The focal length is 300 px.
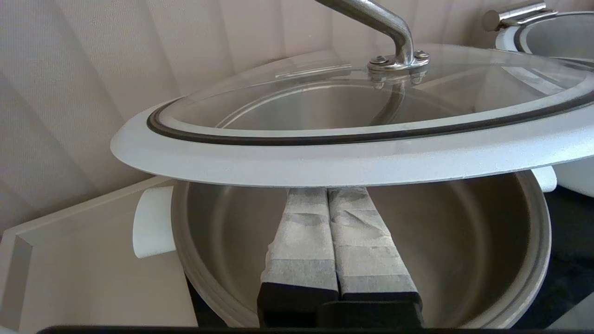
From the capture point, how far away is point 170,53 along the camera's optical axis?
37.8 cm

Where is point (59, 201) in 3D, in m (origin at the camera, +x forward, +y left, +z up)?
(0.427, 0.337, -0.041)

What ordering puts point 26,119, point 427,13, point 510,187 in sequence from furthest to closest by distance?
point 427,13
point 26,119
point 510,187

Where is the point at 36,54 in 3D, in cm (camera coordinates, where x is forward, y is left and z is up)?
(32.3, 27.8, 12.5)

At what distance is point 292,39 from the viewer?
1.421 ft

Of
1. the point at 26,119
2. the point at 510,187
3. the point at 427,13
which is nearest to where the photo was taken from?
the point at 510,187

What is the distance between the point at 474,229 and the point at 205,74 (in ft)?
1.22

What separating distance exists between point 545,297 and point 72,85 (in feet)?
1.85

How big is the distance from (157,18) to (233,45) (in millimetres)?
94

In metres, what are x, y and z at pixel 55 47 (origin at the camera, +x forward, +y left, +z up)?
(0.327, 0.261, 0.134)

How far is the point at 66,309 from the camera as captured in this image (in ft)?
1.02

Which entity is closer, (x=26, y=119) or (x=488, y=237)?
(x=488, y=237)

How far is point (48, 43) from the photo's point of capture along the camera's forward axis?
0.32 m

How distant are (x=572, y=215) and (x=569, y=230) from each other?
26 millimetres

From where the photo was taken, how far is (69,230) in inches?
15.10

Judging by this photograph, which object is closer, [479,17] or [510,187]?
[510,187]

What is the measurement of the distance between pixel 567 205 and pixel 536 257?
255 millimetres

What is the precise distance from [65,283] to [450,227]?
42.1 centimetres

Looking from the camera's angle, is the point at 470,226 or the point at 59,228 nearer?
the point at 470,226

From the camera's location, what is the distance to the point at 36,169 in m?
0.39

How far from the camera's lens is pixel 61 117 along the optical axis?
0.37 meters

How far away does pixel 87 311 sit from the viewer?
12.20 inches

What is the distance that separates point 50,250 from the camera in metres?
0.36
